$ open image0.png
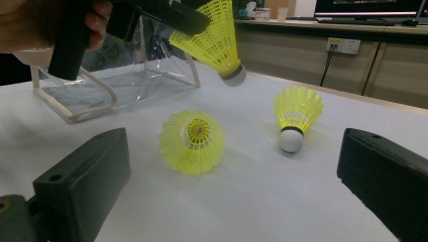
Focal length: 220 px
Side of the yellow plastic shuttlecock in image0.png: right.
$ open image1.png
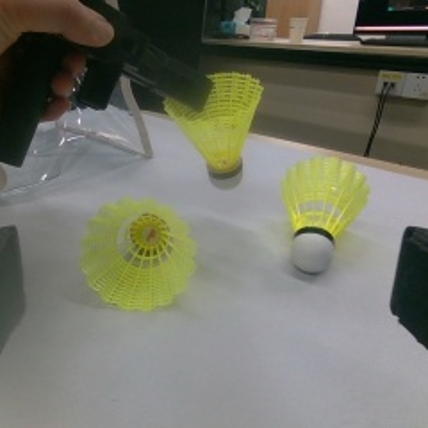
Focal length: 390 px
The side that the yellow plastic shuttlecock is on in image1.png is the left.
